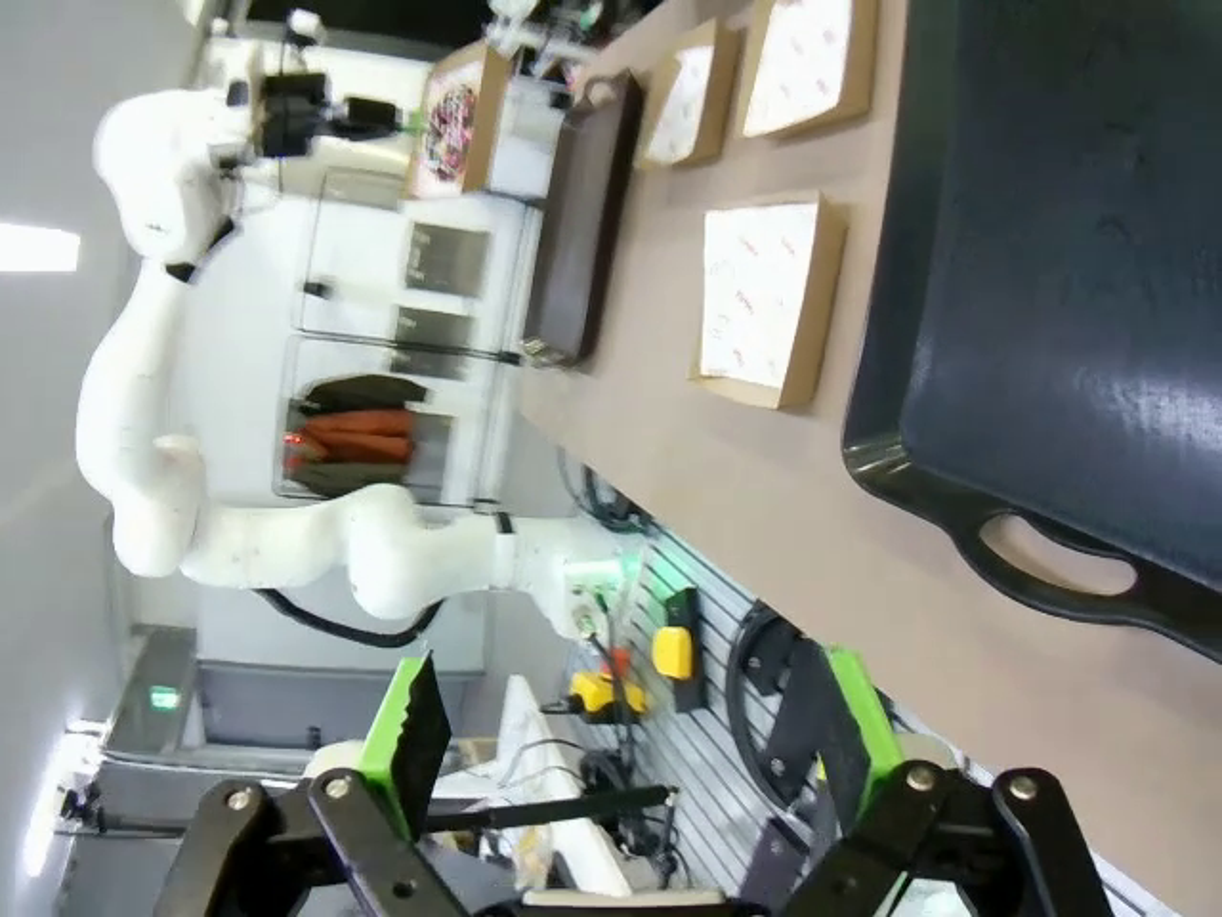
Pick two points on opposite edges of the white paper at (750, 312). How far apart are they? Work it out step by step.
Physical span ≈ 13.5 cm
Endpoints: (743, 381), (762, 206)
Span in the image = √((762 − 743)² + (381 − 206)²) = 176 px
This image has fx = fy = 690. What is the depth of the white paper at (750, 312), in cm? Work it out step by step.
Depth = focal length × physical span / span in the image = 690 × 13.5 / 176 = 52.9 cm
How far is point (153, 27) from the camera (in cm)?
245.9
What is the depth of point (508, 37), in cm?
276.8
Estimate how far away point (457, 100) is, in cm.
54.5
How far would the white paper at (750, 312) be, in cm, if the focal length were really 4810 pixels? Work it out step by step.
Depth = focal length × physical span / span in the image = 4810 × 13.5 / 176 = 368.9 cm
